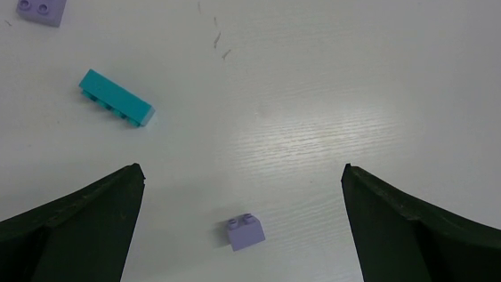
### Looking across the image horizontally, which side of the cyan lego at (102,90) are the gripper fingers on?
Right

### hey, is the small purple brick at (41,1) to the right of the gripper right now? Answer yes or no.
No

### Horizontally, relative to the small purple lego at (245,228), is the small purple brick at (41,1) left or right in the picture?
Left

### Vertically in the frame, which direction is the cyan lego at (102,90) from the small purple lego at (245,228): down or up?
Up

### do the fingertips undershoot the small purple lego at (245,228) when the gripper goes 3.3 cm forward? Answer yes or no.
Yes

